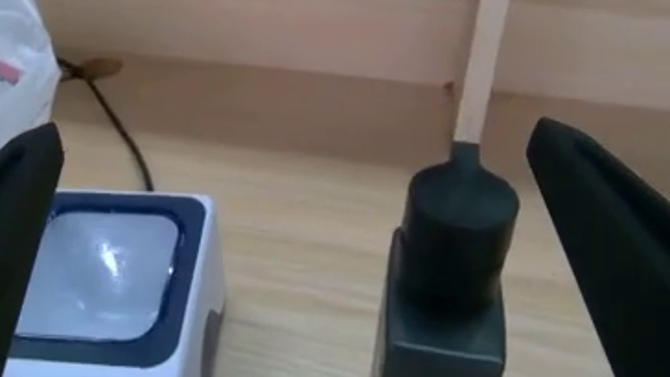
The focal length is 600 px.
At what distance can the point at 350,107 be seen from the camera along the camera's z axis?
50.8 centimetres

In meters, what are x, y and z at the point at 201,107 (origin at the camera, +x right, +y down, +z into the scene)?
(-0.115, -0.069, 0.501)

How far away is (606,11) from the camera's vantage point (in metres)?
0.483

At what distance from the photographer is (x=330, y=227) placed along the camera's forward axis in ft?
1.265

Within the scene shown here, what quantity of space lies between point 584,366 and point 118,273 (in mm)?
228

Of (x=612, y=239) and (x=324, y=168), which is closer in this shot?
(x=612, y=239)

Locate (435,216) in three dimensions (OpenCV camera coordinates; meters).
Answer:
(0.026, 0.007, 0.166)

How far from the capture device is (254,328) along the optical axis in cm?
31.7

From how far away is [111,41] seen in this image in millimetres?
581

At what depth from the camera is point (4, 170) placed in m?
0.097

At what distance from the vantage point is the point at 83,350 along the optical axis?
0.730 ft

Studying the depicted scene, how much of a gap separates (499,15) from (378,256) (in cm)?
17.2

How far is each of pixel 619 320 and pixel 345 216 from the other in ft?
0.976

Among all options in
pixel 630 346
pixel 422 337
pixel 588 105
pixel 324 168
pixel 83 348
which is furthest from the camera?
pixel 588 105

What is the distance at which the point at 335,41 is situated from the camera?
0.540 m

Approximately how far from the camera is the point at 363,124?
0.489 m

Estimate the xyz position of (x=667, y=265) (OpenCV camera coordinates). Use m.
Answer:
(0.046, 0.011, 0.092)

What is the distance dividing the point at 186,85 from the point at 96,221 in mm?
285

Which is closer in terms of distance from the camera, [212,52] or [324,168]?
[324,168]

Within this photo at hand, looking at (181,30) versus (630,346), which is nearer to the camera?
(630,346)

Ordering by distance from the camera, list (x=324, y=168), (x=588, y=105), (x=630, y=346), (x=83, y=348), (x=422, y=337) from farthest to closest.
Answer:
(x=588, y=105), (x=324, y=168), (x=83, y=348), (x=422, y=337), (x=630, y=346)

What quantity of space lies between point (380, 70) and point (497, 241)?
398 mm

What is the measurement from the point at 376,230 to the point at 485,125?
0.162 meters
